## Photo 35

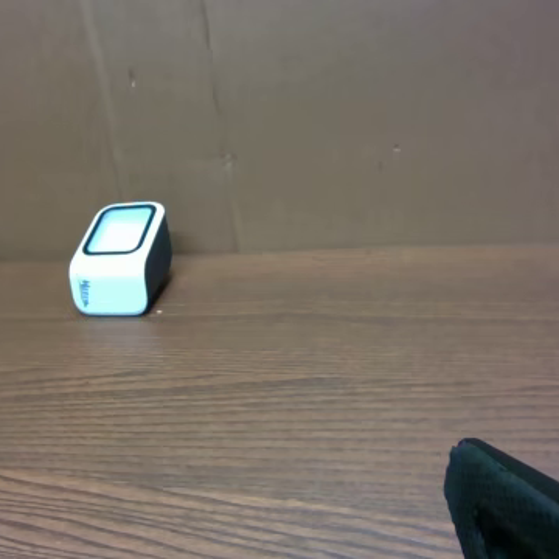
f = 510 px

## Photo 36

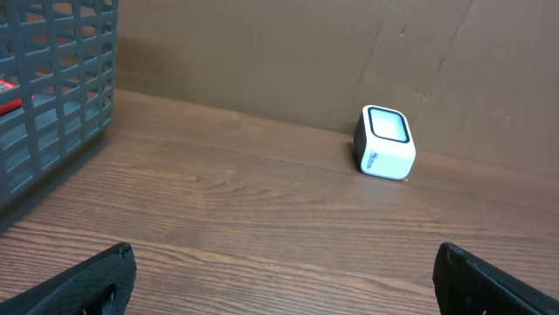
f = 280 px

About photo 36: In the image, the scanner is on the right.
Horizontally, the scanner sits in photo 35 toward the left.
